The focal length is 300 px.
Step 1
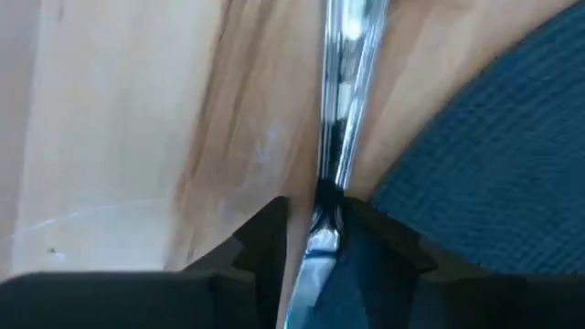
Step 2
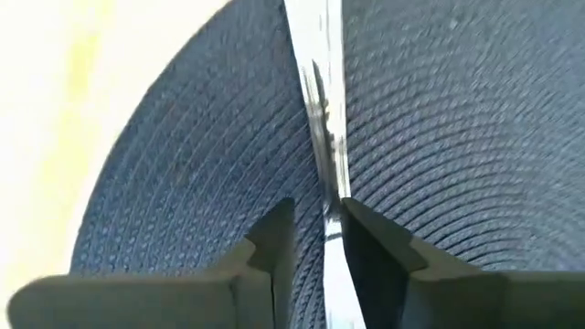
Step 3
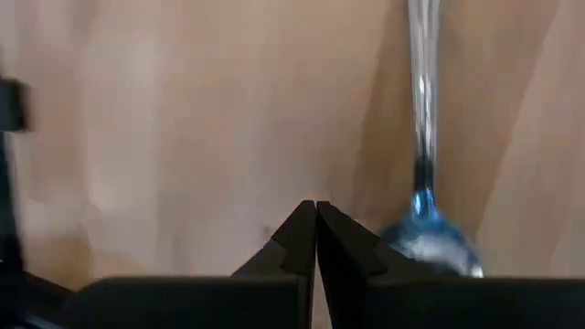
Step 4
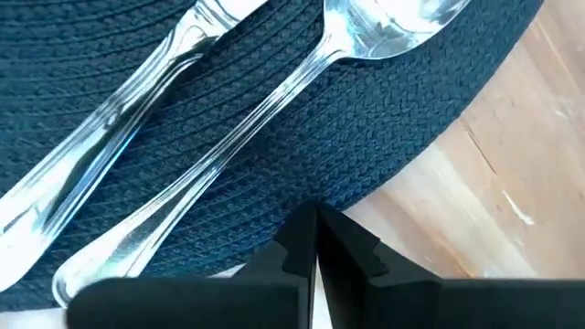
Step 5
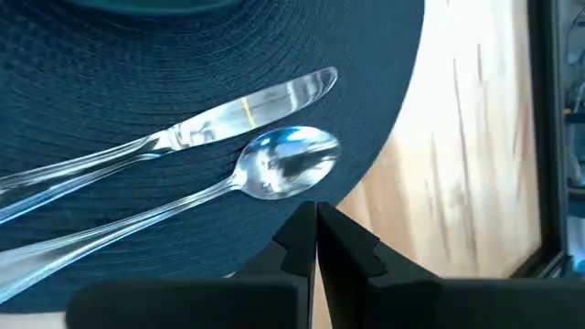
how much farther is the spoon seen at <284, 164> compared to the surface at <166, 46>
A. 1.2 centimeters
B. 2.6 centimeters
B. 2.6 centimeters
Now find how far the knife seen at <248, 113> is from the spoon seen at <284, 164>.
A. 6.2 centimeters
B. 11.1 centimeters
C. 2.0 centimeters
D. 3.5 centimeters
D. 3.5 centimeters
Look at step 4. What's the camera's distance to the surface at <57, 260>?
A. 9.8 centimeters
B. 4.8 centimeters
A. 9.8 centimeters
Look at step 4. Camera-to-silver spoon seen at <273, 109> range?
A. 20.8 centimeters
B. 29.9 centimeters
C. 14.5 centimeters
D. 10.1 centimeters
D. 10.1 centimeters
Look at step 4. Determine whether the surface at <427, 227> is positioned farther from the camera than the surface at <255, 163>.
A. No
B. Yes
B. Yes
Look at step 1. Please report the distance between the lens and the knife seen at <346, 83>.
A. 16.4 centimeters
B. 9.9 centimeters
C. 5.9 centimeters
B. 9.9 centimeters
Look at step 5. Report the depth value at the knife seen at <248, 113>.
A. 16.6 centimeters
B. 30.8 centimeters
A. 16.6 centimeters
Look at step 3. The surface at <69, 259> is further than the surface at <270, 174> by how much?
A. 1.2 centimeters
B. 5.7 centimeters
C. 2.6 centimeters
B. 5.7 centimeters
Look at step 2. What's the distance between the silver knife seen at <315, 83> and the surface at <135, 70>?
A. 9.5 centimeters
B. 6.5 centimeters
B. 6.5 centimeters
